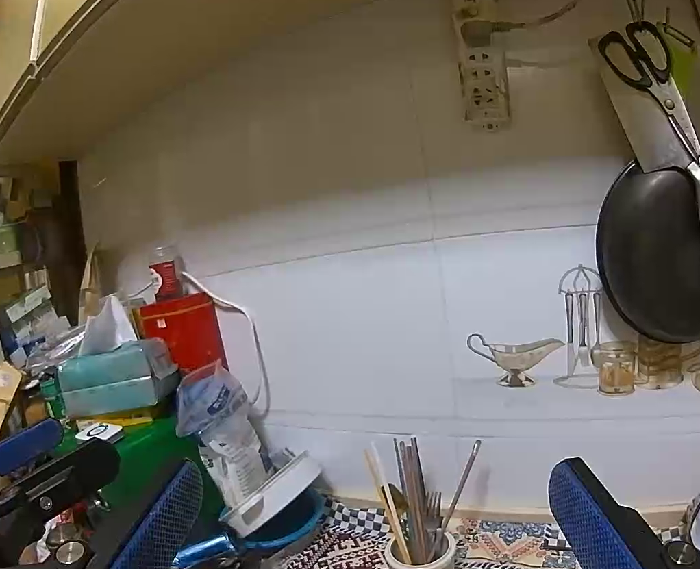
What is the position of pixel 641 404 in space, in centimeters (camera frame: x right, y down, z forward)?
(40.1, 15.2, 46.4)

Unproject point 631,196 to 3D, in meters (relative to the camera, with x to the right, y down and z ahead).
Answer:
(0.301, -0.108, 0.381)

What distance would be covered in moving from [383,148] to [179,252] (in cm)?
45.6

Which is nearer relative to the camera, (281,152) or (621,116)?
(621,116)

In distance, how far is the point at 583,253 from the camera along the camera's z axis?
1.580ft

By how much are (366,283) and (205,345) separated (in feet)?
1.091

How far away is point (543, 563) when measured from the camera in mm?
464

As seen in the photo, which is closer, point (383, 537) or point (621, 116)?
point (621, 116)

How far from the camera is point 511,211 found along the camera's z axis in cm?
51.6

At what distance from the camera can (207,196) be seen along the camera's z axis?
73.9cm

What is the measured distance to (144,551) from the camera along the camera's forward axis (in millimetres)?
74

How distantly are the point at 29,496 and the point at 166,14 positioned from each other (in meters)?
0.585

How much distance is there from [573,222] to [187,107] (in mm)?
701

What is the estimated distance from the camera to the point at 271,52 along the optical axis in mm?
635

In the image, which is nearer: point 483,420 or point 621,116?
point 621,116

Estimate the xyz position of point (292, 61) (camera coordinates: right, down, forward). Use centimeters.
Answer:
(-9.6, -36.7, 62.1)

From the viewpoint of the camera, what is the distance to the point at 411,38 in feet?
1.746

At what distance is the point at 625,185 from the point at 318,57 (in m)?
0.477

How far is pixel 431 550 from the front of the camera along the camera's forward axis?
1.557 feet

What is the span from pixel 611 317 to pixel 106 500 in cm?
73.7

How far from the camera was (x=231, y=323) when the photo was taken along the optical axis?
0.761 meters

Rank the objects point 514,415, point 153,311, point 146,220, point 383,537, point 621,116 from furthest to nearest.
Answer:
point 146,220
point 153,311
point 383,537
point 514,415
point 621,116

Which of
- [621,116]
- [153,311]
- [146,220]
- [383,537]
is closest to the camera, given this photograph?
[621,116]
